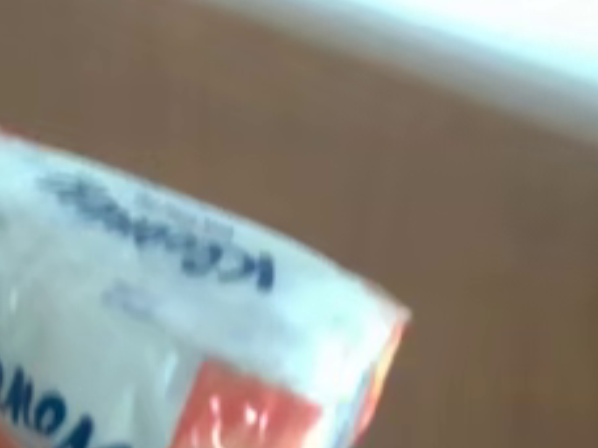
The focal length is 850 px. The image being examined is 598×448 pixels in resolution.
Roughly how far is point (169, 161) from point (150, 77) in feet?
0.105

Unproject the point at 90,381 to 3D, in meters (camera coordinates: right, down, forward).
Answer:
(-0.020, 0.015, 0.078)

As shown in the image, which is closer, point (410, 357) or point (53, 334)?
point (53, 334)

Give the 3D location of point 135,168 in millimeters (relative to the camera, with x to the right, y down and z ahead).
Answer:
(-57, -19, 289)

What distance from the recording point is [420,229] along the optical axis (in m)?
0.346

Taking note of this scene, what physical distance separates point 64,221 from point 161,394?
0.027 metres

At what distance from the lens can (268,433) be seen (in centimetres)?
7.7

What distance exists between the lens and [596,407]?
14.34 inches

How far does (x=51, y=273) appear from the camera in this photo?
84mm

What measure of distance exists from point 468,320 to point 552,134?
0.348 feet

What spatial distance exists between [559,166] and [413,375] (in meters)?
0.132

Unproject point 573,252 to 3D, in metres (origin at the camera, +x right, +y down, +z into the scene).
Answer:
(0.114, 0.013, 0.385)

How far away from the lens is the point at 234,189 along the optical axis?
12.10 inches

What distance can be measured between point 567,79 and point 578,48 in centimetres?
1.9

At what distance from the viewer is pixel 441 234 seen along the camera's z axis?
351 millimetres

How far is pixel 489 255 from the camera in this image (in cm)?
36.1

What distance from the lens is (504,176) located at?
14.92 inches

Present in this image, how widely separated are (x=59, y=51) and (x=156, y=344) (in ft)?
0.762

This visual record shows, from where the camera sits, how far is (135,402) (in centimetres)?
7.6
